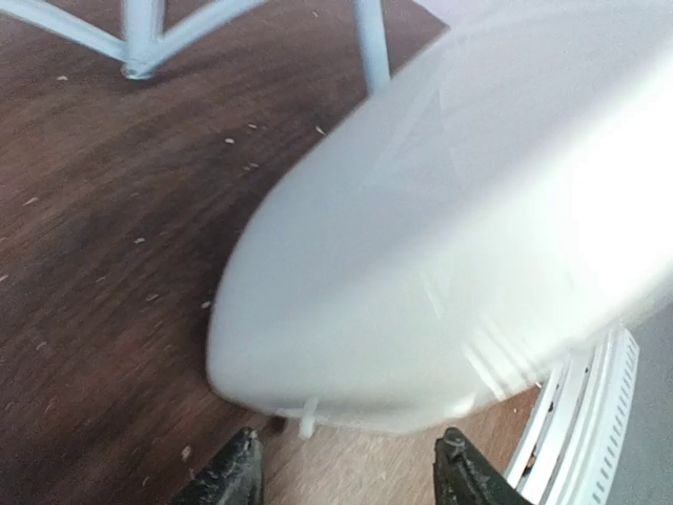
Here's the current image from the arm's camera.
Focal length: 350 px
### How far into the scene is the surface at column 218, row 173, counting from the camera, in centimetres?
The surface at column 218, row 173 sits about 19.8 cm away.

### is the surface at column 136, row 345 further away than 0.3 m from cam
no

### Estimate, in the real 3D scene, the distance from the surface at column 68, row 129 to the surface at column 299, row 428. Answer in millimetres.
I'd say 228 mm.

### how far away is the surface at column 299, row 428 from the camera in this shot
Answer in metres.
Maybe 0.156 m.

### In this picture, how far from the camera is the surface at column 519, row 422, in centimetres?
I'd estimate 20.2 cm.

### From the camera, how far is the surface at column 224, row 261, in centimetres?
Maybe 17.8 cm.

